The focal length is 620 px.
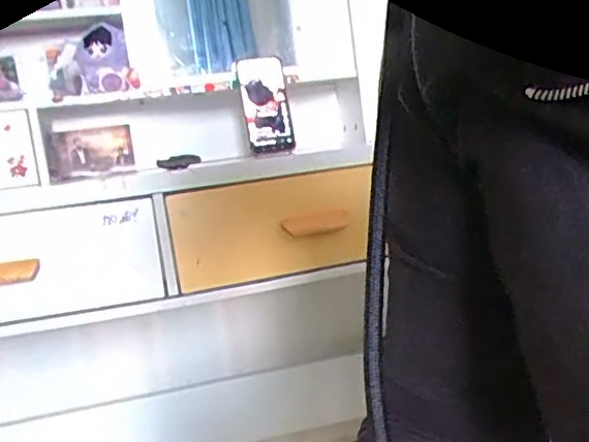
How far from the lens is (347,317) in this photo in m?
1.25

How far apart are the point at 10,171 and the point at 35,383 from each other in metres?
0.40

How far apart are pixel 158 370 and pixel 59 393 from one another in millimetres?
181

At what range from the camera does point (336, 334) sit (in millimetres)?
1246

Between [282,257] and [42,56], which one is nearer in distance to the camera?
[282,257]

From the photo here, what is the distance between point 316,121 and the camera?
1.13 m

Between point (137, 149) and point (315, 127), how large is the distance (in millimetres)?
321

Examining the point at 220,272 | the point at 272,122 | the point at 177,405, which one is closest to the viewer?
the point at 220,272

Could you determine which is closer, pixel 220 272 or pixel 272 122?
pixel 220 272

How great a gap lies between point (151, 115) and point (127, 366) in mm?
479

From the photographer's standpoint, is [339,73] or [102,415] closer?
[339,73]

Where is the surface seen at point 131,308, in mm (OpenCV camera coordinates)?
(-195, 104, 736)

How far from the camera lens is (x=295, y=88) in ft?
3.52

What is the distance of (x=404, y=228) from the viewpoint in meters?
0.32

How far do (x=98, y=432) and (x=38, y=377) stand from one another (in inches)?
6.28

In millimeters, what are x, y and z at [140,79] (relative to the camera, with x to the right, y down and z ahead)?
(-238, -219, 948)

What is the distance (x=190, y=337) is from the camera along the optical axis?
1153mm

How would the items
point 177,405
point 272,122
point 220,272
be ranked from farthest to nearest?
point 177,405
point 272,122
point 220,272

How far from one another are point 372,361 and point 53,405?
3.579 ft

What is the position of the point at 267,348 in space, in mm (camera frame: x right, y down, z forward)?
(-53, 249, 1201)

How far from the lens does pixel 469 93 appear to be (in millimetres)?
319

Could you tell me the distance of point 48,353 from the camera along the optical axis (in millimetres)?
1083

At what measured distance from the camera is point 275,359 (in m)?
1.21
